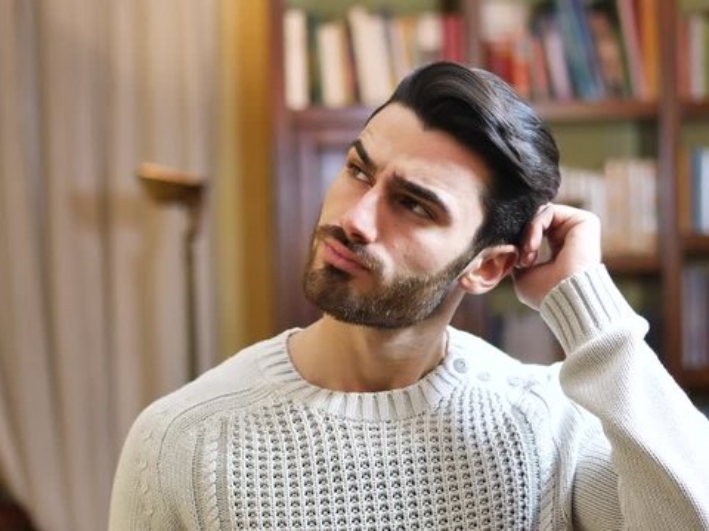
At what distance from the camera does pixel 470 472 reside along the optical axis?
1496mm

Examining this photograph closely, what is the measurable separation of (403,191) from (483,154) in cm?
10

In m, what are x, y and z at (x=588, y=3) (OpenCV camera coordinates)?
(0.62, -0.70, 3.45)

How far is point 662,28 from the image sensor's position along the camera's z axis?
336 centimetres

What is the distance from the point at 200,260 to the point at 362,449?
7.18ft

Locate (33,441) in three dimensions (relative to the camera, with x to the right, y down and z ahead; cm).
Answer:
(-89, 49, 357)

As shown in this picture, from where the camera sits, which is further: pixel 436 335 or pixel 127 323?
pixel 127 323

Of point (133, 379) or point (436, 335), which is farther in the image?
point (133, 379)

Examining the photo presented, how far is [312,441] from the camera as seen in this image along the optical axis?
1.45 m

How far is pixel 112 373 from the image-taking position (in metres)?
3.57

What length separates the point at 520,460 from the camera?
59.6 inches

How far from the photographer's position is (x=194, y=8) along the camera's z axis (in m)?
3.56

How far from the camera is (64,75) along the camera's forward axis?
11.6 feet

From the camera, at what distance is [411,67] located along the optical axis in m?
3.38

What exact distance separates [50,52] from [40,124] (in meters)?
0.20

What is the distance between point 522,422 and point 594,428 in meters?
0.10

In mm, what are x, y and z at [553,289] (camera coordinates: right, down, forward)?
(232, 28, 1512)

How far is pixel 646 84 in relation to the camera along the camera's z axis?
11.1 feet

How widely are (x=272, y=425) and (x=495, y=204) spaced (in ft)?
1.16

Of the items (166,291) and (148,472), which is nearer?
(148,472)

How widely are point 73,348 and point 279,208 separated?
73cm
